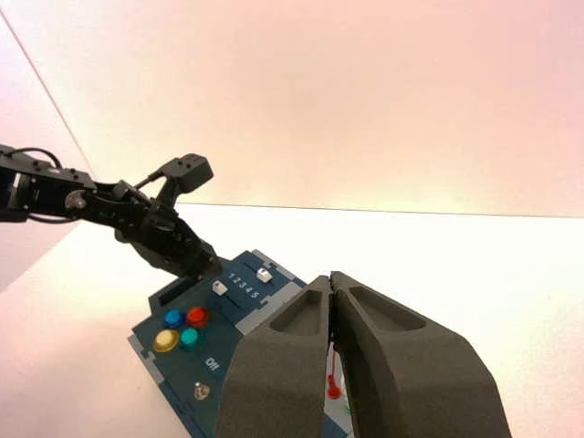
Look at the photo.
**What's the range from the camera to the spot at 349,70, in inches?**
25

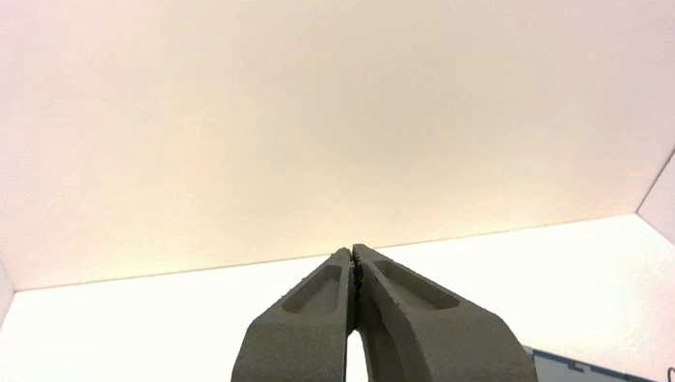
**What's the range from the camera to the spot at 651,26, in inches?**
24

